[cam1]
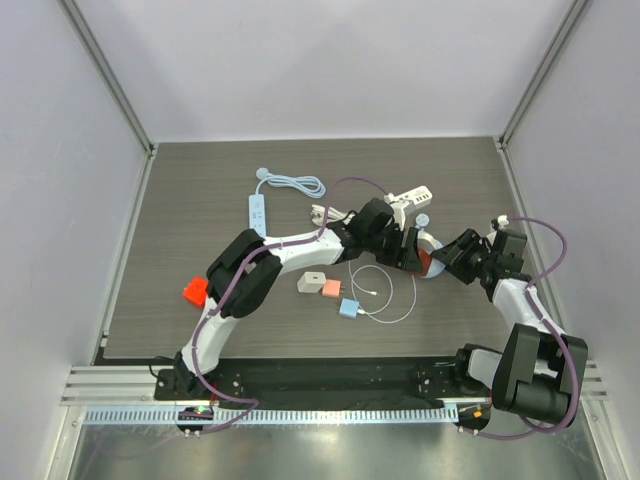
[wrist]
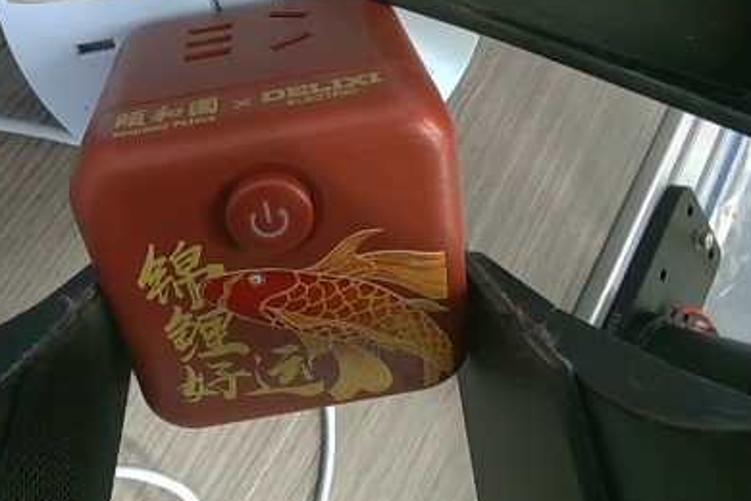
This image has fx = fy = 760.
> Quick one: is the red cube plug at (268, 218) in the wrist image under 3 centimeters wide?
No
